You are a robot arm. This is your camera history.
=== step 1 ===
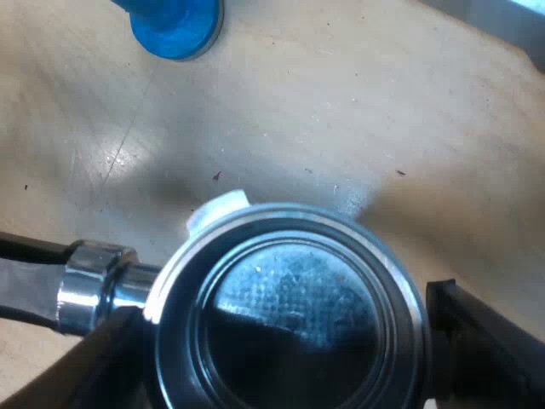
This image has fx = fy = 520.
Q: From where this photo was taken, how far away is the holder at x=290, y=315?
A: 115 mm
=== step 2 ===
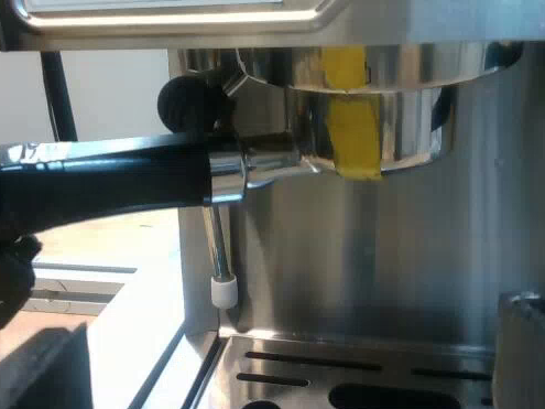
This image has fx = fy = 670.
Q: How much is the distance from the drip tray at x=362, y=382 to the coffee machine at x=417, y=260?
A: 61 mm
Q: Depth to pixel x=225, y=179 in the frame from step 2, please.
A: 230 mm
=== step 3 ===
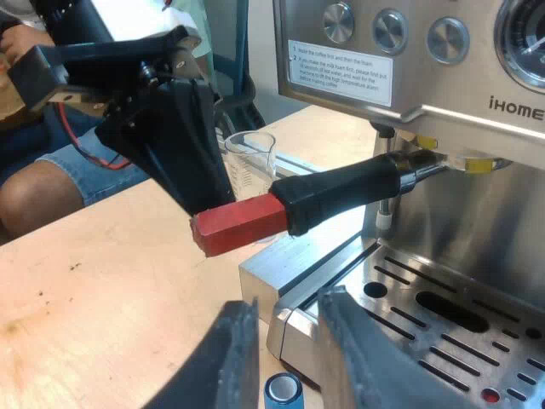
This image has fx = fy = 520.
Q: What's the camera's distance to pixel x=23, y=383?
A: 432 mm
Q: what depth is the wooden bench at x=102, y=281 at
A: 538 mm
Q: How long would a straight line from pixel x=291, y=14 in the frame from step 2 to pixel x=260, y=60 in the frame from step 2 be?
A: 42 mm
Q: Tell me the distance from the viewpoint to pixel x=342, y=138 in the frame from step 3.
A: 790 mm
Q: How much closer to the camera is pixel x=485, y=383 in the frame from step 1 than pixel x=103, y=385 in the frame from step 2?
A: 237 mm
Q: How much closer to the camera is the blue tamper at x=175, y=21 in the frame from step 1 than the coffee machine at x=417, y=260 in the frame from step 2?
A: 50 mm
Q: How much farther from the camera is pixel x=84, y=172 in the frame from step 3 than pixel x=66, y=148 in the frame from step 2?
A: 769 mm
